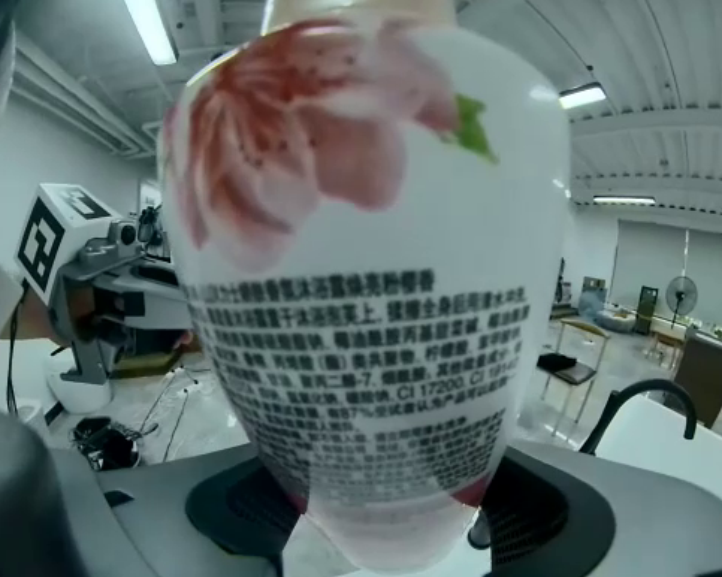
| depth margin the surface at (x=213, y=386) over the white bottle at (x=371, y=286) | 60.7 inches |
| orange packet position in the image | not visible |
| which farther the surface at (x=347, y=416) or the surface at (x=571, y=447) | the surface at (x=571, y=447) |
